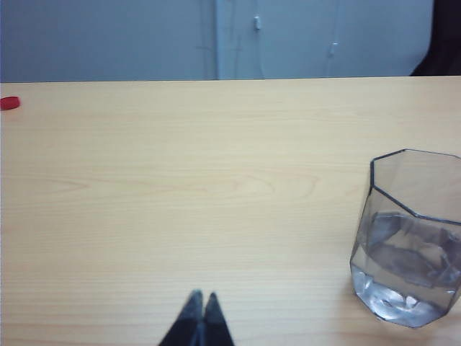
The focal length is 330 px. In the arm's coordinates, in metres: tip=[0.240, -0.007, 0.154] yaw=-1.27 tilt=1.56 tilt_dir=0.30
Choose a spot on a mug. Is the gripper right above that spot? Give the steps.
Mug: pixel (409, 238)
Where the gripper would land: below the image
Gap right in the image: about 0.106 m
Gap up in the image: about 0.080 m
Image right, in the arm's axes = (cos(yaw), sin(yaw)) = (cos(-1.27), sin(-1.27)) = (0.296, -0.955)
Image up, in the arm's axes = (-sin(yaw), cos(yaw)) = (0.955, 0.296)
Move = gap right * image right + gap up * image up = 0.106 * (0.296, -0.955) + 0.080 * (0.955, 0.296) = (0.108, -0.078) m
Target = tip + move = (0.240, -0.007) + (0.108, -0.078) = (0.348, -0.085) m
Distance to move = sqrt(0.108^2 + (-0.078)^2) = 0.133 m
Lined up (within 0.02 m)? 0.133 >= 0.02, so no
